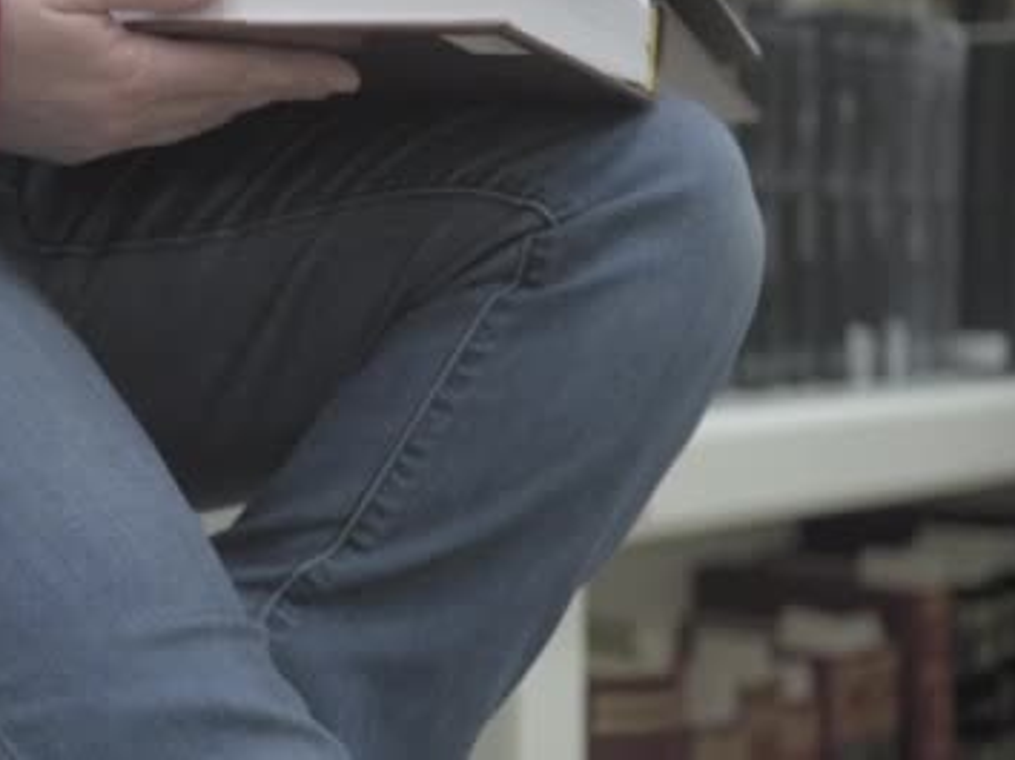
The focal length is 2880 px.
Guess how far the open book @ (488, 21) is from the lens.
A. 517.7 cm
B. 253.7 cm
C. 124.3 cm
C. 124.3 cm
